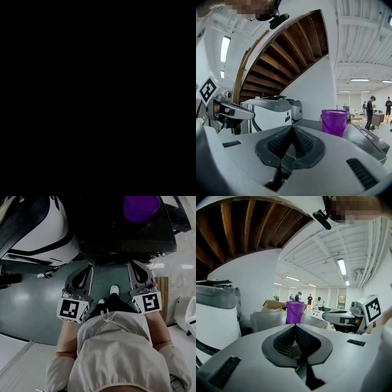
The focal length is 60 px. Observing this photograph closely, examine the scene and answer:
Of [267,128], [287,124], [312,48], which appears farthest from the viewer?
[312,48]

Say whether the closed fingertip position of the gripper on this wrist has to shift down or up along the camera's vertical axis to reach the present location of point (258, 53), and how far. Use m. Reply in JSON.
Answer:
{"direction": "up", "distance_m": 0.789}

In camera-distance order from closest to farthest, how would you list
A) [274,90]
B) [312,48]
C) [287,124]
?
[287,124], [312,48], [274,90]

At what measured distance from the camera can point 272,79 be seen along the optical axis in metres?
1.387

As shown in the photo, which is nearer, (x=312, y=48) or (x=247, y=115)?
(x=247, y=115)

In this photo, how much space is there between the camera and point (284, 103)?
676 mm

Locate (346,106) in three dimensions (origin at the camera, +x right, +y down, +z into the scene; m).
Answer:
(4.899, 0.831, 4.303)

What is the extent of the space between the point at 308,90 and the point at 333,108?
2.730 feet

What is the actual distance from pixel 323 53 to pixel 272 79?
1658 millimetres

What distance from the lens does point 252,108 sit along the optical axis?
528mm

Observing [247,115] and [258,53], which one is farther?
[258,53]

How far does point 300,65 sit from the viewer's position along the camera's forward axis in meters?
1.499

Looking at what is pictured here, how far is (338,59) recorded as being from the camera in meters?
1.554

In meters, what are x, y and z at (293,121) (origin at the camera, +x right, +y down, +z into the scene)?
(-0.019, 0.477, 1.121)

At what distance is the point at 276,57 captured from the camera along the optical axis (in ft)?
3.341

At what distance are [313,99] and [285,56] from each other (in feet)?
4.082

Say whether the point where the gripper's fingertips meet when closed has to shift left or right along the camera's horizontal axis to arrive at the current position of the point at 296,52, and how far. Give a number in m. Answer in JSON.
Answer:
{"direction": "right", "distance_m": 0.067}

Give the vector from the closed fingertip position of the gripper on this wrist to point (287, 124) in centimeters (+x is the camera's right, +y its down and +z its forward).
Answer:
(-6.6, 27.1, 56.6)

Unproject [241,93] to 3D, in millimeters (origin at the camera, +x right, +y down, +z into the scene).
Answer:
(-1362, -118, 1189)

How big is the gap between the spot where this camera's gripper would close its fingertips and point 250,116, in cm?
14.4

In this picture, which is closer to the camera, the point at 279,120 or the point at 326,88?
the point at 279,120

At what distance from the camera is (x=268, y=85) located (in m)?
1.479

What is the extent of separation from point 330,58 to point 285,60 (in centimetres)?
131.2

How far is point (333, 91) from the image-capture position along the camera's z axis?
1.331 metres

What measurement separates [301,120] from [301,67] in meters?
1.513

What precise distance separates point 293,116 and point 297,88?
89.1 cm

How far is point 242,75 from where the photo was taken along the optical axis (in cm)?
105.4
